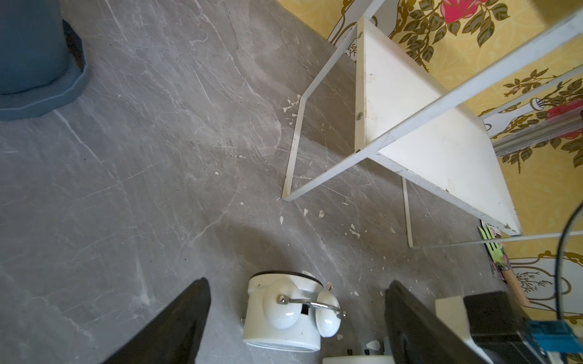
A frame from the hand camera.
> Which ways, and how much each, should the gripper shift so its fingertips land on the round white twin-bell alarm clock?
left 0.7 centimeters; down 7.5 centimeters; forward 3.6 centimeters
